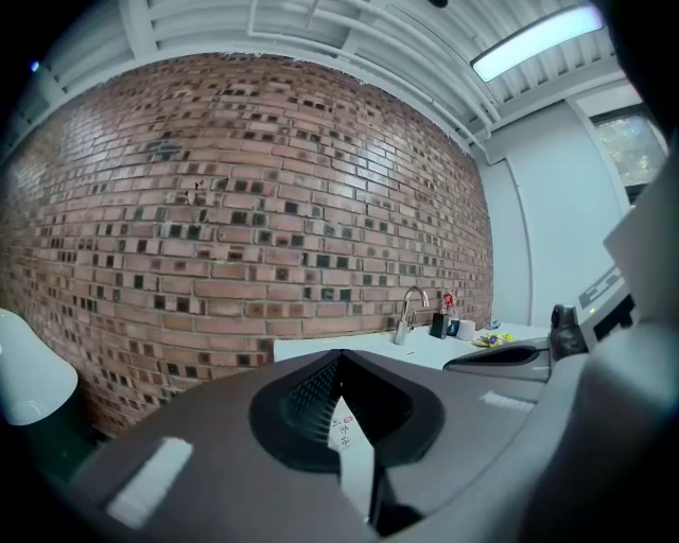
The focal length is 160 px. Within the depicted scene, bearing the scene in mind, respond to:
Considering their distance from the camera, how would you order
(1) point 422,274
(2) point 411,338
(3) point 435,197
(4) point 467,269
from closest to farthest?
(2) point 411,338
(1) point 422,274
(3) point 435,197
(4) point 467,269

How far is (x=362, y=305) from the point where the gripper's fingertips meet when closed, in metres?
0.55

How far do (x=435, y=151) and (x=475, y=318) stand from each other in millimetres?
1380

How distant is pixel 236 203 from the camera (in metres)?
0.47

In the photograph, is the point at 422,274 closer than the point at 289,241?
No

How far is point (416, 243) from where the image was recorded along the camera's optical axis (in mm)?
776

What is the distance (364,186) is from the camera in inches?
26.34

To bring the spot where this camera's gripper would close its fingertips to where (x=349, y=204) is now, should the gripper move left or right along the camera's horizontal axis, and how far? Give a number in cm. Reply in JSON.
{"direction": "right", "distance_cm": 3.6}

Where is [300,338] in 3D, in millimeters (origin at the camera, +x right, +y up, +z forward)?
(-138, -246, 544)

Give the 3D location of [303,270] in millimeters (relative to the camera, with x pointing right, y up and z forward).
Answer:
(-124, 0, 557)

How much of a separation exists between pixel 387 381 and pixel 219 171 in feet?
2.38

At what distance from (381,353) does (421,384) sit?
0.58 m

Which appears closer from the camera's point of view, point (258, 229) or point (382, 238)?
point (258, 229)

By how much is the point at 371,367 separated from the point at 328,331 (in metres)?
0.54

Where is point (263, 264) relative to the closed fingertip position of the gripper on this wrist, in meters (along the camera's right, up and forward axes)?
(-0.260, 0.074, 0.397)

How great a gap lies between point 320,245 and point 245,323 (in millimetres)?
382

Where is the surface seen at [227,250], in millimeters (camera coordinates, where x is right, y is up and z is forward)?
(-366, 66, 462)

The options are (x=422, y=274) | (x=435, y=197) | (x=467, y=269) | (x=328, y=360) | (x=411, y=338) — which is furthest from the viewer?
(x=467, y=269)

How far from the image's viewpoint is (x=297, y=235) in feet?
1.81

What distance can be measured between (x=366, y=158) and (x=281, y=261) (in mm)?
635

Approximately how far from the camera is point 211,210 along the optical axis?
1.444 ft

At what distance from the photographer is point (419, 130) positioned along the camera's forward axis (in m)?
0.90

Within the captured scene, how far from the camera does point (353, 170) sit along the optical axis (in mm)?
653

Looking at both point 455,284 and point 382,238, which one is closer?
point 382,238

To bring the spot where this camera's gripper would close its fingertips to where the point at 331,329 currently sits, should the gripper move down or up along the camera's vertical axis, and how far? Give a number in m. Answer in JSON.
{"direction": "down", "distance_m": 0.170}

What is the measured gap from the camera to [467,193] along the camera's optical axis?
1.09 m

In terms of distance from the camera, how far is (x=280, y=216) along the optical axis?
0.53 m
